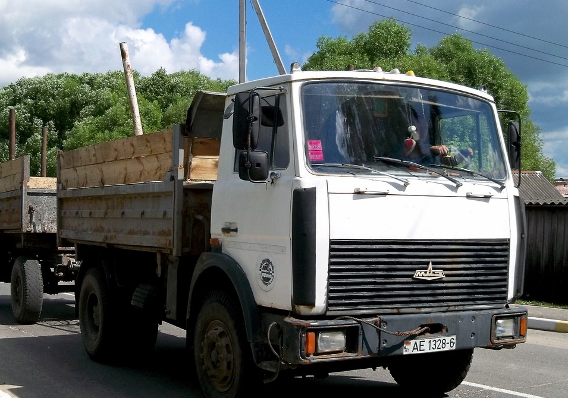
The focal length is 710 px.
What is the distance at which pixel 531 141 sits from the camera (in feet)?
135

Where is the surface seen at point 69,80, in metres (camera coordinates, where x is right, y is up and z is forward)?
(-13.91, 7.69, 45.84)

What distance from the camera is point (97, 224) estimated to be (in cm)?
784

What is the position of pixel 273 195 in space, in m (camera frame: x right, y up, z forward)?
(-0.07, 0.03, 4.93)

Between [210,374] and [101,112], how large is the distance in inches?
1562

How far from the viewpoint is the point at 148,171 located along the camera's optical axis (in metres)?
6.66

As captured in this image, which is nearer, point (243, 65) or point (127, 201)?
point (127, 201)

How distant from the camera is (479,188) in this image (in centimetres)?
528

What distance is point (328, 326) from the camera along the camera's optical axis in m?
4.52

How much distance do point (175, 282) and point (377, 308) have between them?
2.13 meters

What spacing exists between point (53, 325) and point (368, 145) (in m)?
7.28

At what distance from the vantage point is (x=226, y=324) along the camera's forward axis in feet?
17.1

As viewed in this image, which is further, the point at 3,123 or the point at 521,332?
the point at 3,123

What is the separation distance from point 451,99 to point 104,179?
3963 millimetres

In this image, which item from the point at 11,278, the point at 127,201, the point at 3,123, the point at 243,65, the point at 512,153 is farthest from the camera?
the point at 3,123

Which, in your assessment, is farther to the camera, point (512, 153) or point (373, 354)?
point (512, 153)

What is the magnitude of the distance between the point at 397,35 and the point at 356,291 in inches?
1244

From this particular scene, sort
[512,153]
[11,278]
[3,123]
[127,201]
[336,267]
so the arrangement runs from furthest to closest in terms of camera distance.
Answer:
1. [3,123]
2. [11,278]
3. [127,201]
4. [512,153]
5. [336,267]

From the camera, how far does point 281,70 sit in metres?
16.4

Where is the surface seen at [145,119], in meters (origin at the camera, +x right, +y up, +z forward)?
(-7.00, 4.04, 35.74)

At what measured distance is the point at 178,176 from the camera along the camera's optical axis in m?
6.01

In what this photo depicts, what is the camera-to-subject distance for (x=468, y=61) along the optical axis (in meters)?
34.0

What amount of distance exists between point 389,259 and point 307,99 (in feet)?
4.12
